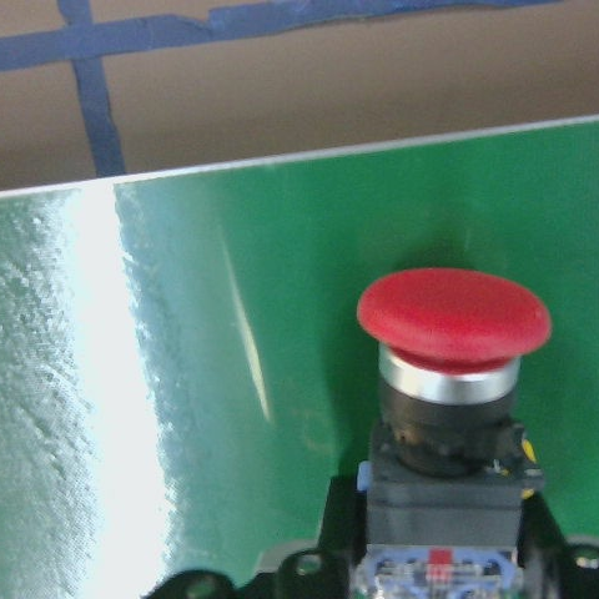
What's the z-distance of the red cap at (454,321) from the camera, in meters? 0.118 meters.
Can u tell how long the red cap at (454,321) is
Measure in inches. 1.6 inches.
